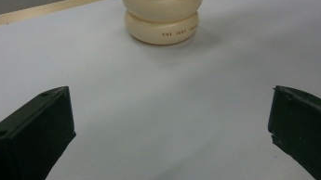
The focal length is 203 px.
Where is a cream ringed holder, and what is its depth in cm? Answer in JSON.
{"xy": [163, 7], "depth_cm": 22.6}
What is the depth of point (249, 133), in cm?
17.5
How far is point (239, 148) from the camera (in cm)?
16.5
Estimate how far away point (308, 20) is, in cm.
33.1
